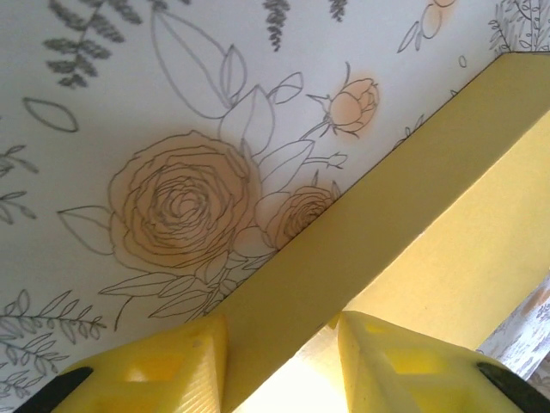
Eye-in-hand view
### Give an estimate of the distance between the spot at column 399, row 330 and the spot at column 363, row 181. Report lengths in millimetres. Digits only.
54

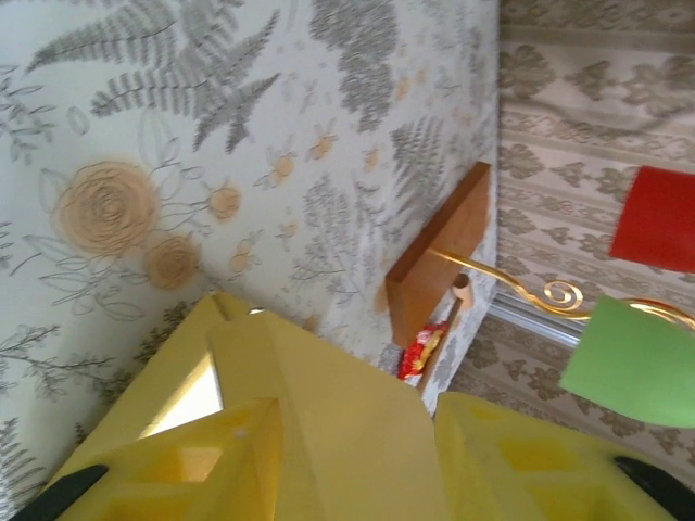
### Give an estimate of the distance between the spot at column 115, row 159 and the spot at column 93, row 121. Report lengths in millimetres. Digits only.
16

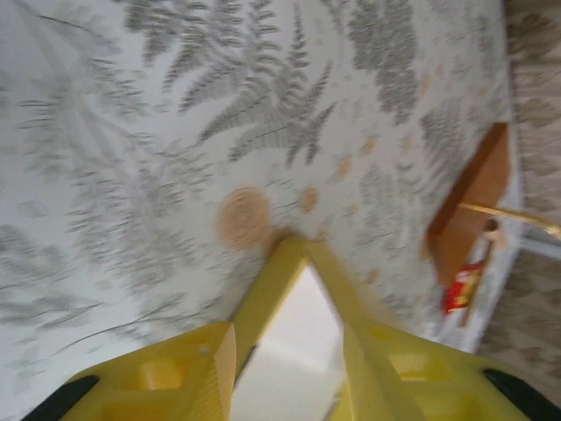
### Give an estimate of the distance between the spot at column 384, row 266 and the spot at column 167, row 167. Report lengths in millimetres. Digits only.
258

